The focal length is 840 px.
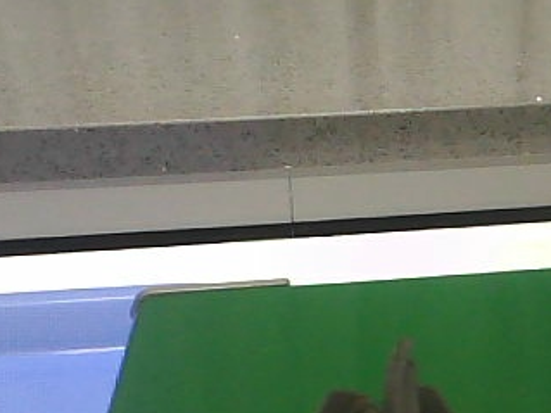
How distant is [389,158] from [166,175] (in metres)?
0.15

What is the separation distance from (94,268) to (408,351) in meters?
0.29

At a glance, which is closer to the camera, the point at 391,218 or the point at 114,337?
the point at 114,337

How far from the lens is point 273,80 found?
64.4 cm

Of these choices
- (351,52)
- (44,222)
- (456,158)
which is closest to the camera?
(456,158)

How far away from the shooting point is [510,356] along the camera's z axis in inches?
14.62

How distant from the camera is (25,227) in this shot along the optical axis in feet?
2.07

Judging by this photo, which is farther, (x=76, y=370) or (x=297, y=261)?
(x=297, y=261)

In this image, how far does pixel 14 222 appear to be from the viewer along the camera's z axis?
0.63m

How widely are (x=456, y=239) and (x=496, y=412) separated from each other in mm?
266

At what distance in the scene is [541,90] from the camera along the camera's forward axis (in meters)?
0.59

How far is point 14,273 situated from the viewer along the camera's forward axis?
606 millimetres

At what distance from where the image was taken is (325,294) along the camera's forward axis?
17.00 inches

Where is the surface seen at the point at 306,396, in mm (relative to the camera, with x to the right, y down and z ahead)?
(13, 82, 364)

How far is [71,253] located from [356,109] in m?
0.23

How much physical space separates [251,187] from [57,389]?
19.7 centimetres

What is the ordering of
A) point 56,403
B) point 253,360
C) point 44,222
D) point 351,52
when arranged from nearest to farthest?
point 253,360 < point 56,403 < point 44,222 < point 351,52

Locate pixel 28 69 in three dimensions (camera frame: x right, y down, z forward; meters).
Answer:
(-0.190, -0.106, 0.701)

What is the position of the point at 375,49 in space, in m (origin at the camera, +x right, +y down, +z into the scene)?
(0.082, -0.129, 0.698)

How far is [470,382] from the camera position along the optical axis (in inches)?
14.14

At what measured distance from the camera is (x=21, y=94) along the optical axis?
2.136ft

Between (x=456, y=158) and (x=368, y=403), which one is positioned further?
(x=456, y=158)

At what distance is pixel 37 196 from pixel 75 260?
0.05 meters
